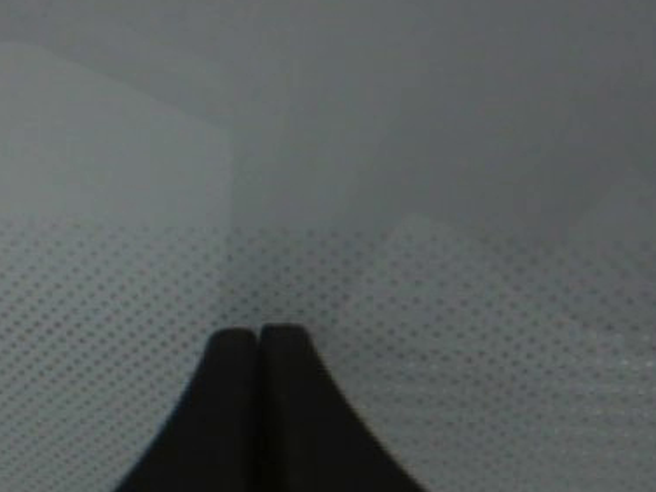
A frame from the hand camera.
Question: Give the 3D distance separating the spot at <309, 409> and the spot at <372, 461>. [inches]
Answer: 0.5 in

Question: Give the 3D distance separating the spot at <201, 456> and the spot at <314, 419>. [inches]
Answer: 0.5 in

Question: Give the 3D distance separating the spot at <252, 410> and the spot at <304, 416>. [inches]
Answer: 0.3 in

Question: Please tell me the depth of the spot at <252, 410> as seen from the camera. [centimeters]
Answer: 9.7 cm

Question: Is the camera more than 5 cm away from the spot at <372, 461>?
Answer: yes

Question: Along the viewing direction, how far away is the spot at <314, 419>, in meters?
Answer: 0.093 m

